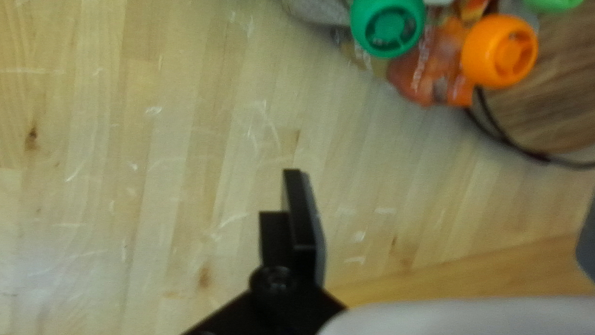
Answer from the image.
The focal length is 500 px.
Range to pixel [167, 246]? approximately 389 millimetres
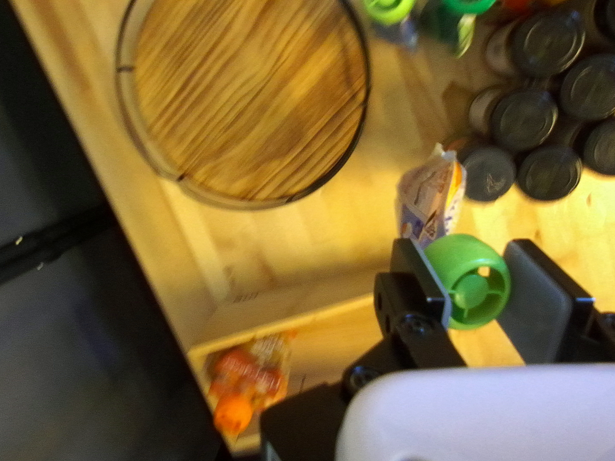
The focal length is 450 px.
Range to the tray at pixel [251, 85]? approximately 427 millimetres
